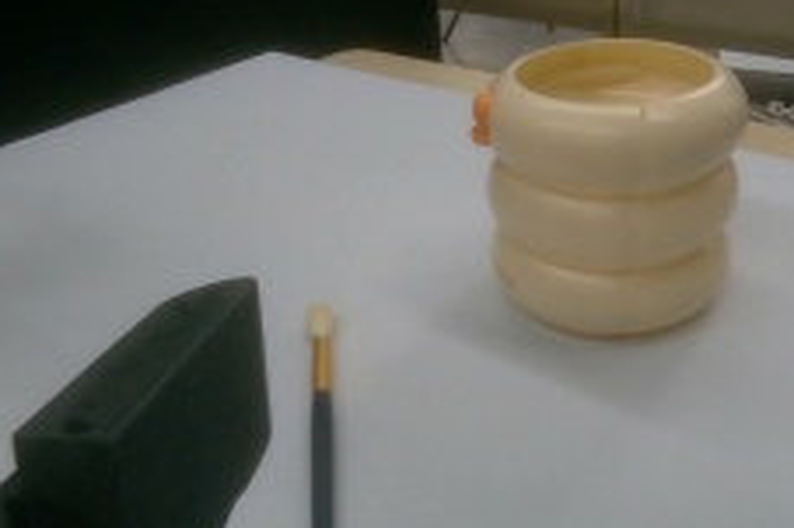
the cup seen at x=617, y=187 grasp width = 9cm
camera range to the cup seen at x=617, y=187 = 27cm
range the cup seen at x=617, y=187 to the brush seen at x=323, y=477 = 14cm
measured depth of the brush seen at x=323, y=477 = 26cm
